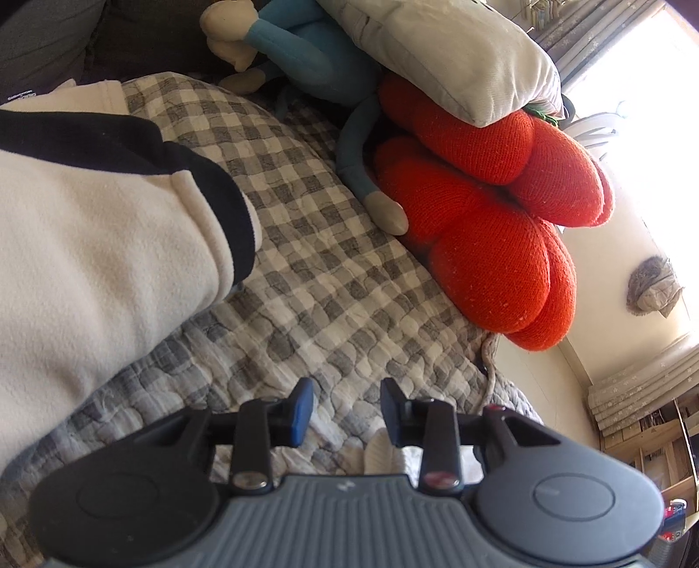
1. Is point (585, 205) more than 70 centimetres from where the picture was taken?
No.
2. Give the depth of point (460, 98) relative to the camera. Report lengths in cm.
21.3
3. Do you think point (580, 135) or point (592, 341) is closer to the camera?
point (580, 135)
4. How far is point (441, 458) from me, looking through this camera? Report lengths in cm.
6.7
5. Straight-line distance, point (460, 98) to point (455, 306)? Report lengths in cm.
21.0
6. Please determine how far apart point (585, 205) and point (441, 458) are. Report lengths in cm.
33.8
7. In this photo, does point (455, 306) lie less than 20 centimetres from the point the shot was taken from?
No.
